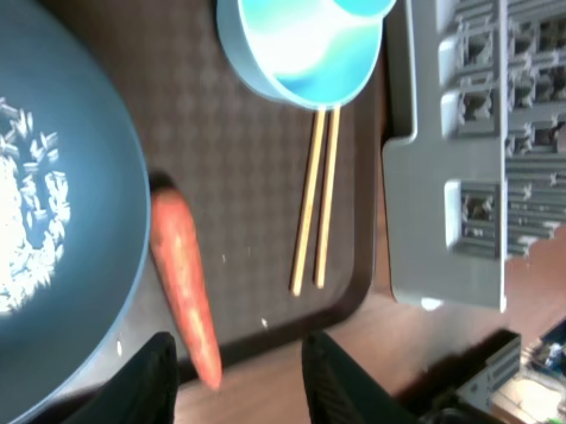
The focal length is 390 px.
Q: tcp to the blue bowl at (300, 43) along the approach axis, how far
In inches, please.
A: 8.8 inches or so.
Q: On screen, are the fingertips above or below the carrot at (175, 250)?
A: In the 2D image, the fingertips are below the carrot at (175, 250).
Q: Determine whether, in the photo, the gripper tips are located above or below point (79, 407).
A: In the photo, the gripper tips are above point (79, 407).
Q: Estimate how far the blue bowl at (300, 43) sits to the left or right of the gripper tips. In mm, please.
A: For the blue bowl at (300, 43): 42 millimetres right.
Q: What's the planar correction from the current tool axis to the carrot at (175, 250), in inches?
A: It's 1.5 inches left and 1.8 inches down.
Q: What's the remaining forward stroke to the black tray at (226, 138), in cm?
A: Something like 18.8 centimetres.
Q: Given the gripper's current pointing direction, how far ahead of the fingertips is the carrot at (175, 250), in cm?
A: Estimated 12.3 centimetres.
